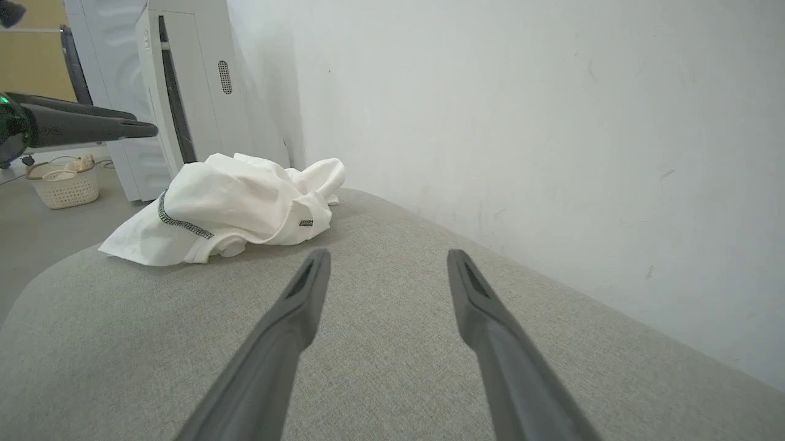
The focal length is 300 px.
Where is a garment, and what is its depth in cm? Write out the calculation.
Position in the image: (235, 201)
Edges: (210, 155), (231, 255)
Size in pixels = sqrt((231 - 210)^2 + (255 - 155)^2) = 102 px
Real size: about 11.5 cm
Depth = focal length * real size / size in pixels = 300 * 11.5 / 102 = 33.8 cm
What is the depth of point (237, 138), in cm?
91.0
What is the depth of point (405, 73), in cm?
61.9
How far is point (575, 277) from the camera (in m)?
0.464
